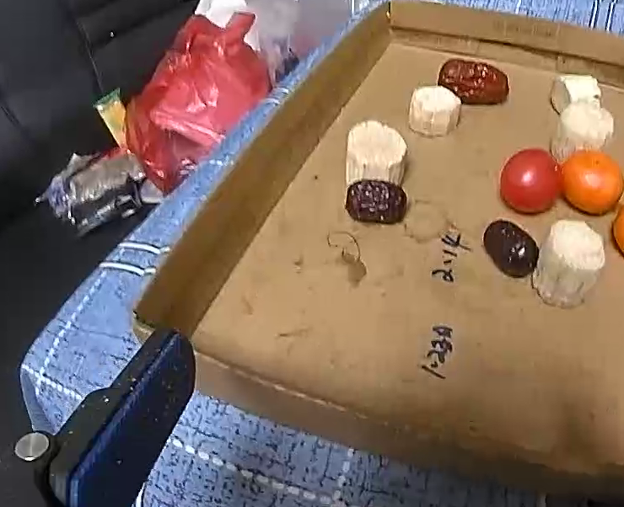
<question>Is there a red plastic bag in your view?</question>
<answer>Yes, there is a red plastic bag beside the cardboard box.</answer>
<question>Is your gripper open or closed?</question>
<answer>It's hard to tell; only one finger is visible</answer>
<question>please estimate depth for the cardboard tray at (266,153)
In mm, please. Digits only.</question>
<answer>242</answer>
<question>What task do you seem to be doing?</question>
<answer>Possibly picking or sorting food pieces</answer>
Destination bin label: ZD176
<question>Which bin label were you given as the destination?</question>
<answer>The destination bin label is ZD176.</answer>
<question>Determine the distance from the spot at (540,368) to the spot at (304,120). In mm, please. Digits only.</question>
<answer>173</answer>
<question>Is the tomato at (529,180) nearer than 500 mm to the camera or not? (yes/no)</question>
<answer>Yes.</answer>
